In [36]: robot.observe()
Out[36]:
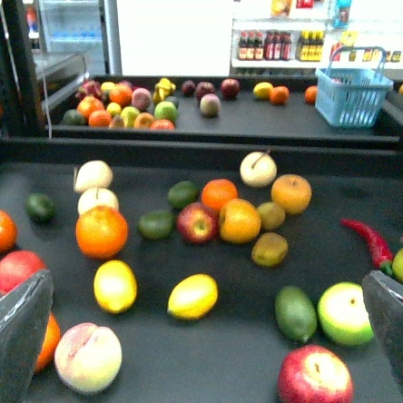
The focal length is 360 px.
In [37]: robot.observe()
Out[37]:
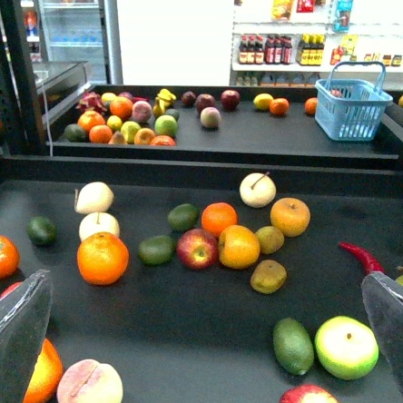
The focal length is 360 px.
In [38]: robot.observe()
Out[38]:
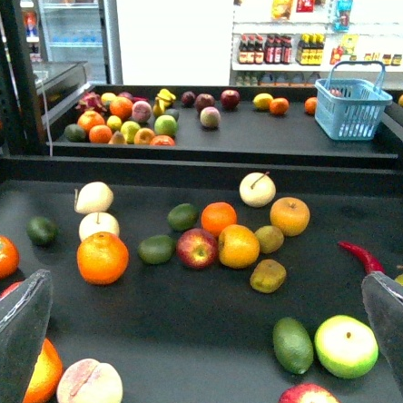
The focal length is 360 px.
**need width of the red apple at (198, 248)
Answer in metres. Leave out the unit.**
0.079

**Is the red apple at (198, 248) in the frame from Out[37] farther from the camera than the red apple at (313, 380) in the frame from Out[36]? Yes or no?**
yes

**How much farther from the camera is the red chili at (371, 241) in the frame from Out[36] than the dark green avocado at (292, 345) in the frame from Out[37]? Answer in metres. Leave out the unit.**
0.183

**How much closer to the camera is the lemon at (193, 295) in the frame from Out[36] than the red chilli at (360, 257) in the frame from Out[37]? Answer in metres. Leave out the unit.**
0.168

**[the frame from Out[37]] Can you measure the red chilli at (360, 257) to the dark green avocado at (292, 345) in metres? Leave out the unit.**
0.304

